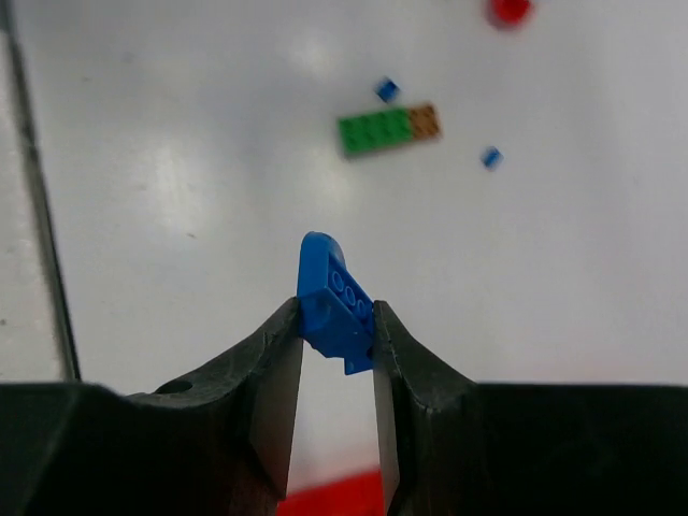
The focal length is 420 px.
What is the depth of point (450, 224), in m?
0.40
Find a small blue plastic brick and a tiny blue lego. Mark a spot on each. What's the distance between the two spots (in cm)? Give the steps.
Small blue plastic brick: at (335, 305), depth ≈ 13.0 cm
Tiny blue lego: at (388, 90), depth ≈ 39.0 cm
Difference across the image ≈ 17.2 cm
Depth difference = 39.0 − 13.0 = 26.0 cm
Distance = √(difference across the image² + depth difference²) = √(17.2² + 26.0²) = 31.2 cm
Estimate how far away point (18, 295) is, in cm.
34.4
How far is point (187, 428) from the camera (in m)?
0.05
